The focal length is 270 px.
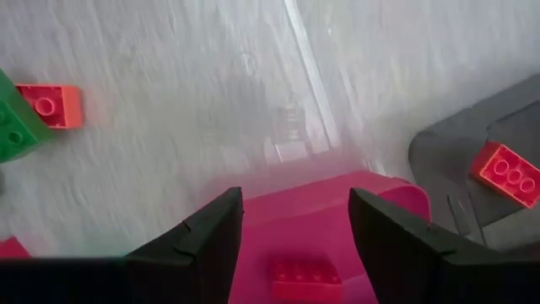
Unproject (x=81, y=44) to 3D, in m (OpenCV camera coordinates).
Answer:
(-0.152, -0.087, 0.219)

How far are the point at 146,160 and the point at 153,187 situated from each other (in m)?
0.03

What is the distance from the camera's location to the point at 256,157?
0.25 meters

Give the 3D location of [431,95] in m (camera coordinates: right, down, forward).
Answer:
(0.148, -0.051, 0.248)

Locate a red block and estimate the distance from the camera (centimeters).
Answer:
[308, 277], 25.0 centimeters

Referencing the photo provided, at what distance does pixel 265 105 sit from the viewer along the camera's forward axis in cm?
23.9

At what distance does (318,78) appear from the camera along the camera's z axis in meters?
0.24

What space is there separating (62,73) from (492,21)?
37.0 centimetres

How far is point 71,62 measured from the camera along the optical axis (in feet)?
0.73

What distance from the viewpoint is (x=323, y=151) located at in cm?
25.1

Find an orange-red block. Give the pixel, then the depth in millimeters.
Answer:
(506,172), 241 millimeters

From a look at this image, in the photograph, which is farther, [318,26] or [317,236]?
[317,236]

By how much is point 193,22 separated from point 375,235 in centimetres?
21.3

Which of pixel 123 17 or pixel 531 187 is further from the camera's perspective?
pixel 531 187

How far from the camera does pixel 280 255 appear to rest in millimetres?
268

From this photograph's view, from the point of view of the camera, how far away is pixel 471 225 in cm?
19.8

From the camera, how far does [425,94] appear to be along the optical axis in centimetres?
24.7

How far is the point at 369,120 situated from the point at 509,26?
0.15 meters
